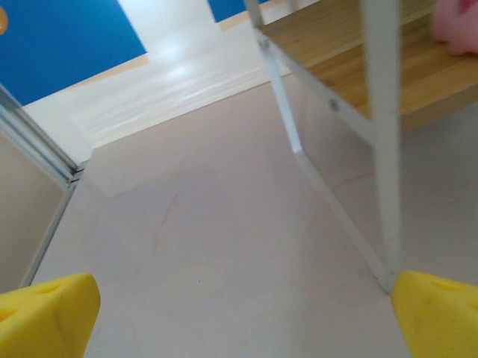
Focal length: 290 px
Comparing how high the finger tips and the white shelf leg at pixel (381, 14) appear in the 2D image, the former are lower.
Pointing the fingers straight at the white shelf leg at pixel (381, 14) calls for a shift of 4.5 cm right and 7.9 cm up.
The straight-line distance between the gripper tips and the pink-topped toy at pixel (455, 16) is 15.3 cm.
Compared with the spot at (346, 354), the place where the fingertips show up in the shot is higher.
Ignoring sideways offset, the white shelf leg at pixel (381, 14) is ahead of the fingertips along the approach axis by 4.0 cm.
